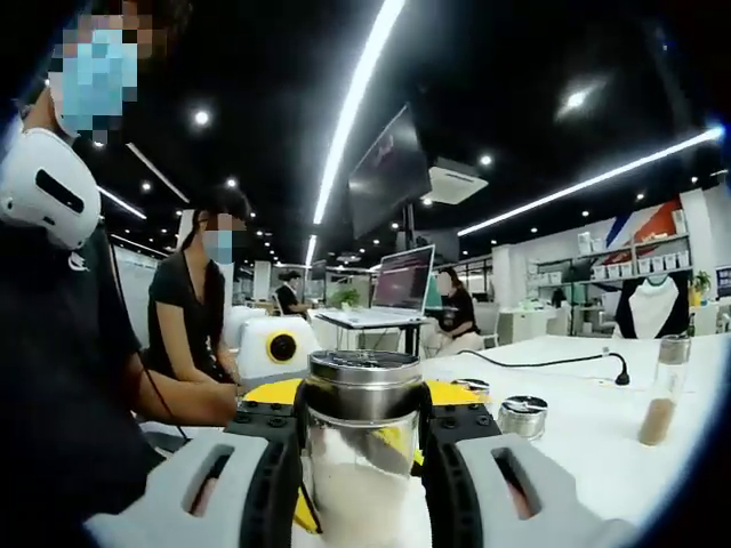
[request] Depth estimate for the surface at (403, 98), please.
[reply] Approx. 6.7 feet
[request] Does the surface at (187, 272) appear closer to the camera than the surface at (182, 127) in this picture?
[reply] Yes
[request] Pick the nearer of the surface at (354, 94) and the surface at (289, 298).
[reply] The surface at (354, 94)
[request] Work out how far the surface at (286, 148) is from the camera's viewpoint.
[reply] Approx. 9.8 feet
